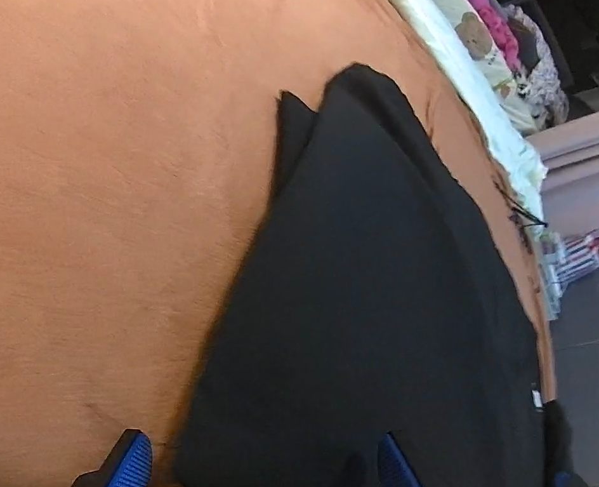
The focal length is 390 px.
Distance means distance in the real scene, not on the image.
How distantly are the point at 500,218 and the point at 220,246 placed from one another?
0.742m

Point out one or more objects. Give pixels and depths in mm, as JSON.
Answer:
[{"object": "orange bedspread", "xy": [5, 176], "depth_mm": 93}]

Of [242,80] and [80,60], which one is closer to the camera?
[80,60]

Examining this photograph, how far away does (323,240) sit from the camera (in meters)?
0.184

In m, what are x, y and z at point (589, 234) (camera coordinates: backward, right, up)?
(-1.649, 1.529, 0.145)

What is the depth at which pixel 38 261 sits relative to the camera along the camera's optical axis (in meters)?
0.094

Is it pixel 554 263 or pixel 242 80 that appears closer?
pixel 242 80

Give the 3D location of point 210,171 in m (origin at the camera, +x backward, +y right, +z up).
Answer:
(-0.160, -0.036, 0.031)

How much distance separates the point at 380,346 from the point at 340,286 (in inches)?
1.44

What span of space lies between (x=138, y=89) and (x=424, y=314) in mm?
193

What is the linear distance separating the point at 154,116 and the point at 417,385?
18.6 centimetres

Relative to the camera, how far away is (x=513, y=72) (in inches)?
56.56

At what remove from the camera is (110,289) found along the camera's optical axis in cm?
10.9

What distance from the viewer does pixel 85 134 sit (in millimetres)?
120

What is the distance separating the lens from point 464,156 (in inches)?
25.22

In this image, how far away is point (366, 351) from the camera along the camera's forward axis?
17.5 cm

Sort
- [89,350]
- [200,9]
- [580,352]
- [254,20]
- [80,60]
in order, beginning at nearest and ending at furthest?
[89,350] < [80,60] < [200,9] < [254,20] < [580,352]

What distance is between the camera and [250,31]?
0.239m
